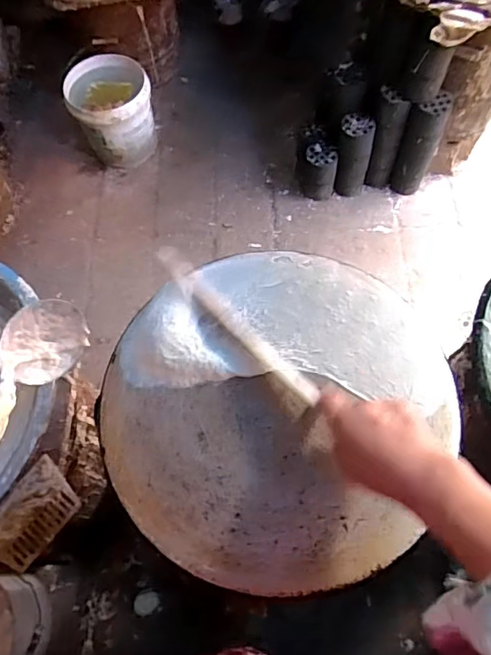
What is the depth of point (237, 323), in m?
0.571
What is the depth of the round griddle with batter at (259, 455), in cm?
54.2
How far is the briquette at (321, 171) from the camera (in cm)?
162.7
